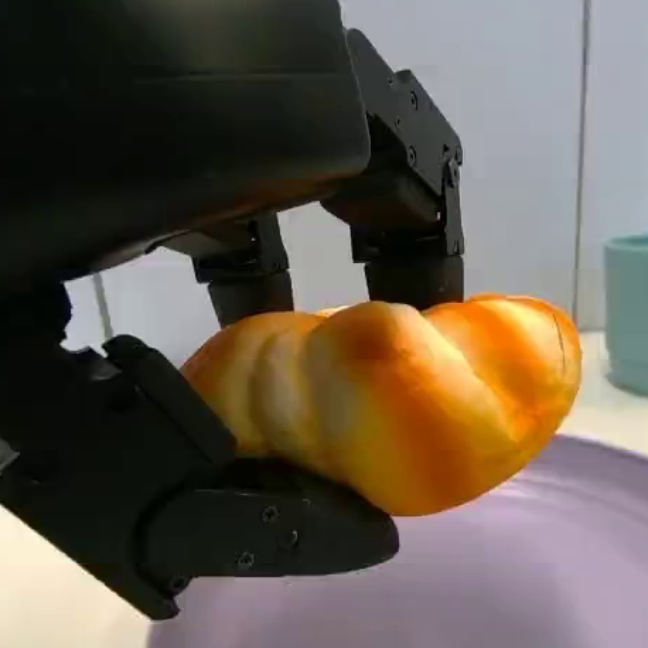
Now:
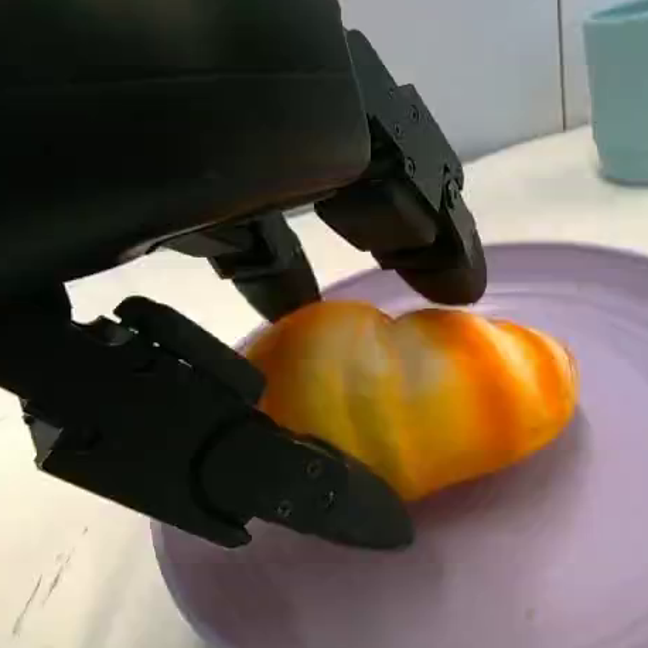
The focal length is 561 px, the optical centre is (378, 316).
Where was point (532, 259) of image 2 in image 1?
[550, 448]
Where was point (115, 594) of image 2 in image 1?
out of view
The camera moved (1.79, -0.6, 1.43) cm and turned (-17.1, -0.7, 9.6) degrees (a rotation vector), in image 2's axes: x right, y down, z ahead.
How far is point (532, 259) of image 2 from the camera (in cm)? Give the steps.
Same point in image 1: (550, 448)
Lens distortion: small
Corrected for the turn = (550, 448) rotated by (17.1, 0.7, -9.6) degrees = (560, 249)
Parallax in x = 560 - 532 = 28 px
Pixels from centre = 560 - 378 = 182 px
Depth = (focal length * move right - pixels from centre * move ahead) / parallax = (561 * 1.79 - 182 * 1.43) / 28 = (1004.19 - 260.26) / 28 = 743.93 / 28 = 26.6 cm
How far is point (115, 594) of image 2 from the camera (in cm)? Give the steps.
Same point in image 1: out of view, so can't triangulate
Depth by eye: about 17.8 cm
